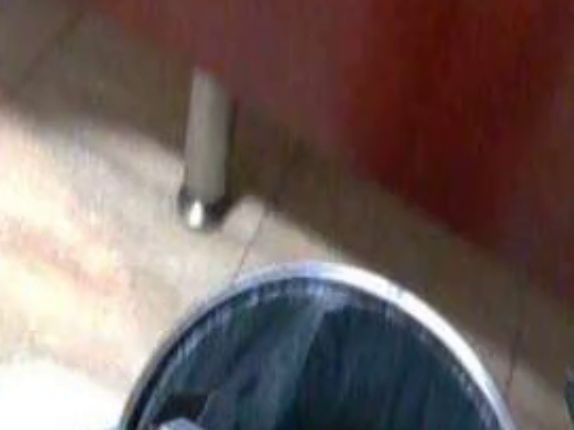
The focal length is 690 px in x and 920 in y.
Input: Looking at this photo, what's the depth of the metal cabinet leg at (198, 151) (m)? Round it. Just the number.
Output: 0.73
Input: Estimate the distance from the camera to the spot at pixel (229, 168). [m] Round it. Just the number.
Output: 0.76
Input: I want to know how far the spot at pixel (528, 159) is from the camera. [m] Round it. Just the number.
Output: 0.50
Input: distance from the spot at pixel (312, 193) to the metal cabinet leg at (198, 151) (m)? Round it. Just the number.
Output: 0.16
Input: How far from the camera would you say the spot at pixel (68, 75) is (m)? Round it. Just the number.
Output: 0.85
Input: Please verify whether the lens is less than 0.5 m from the spot at pixel (312, 193).
Output: no
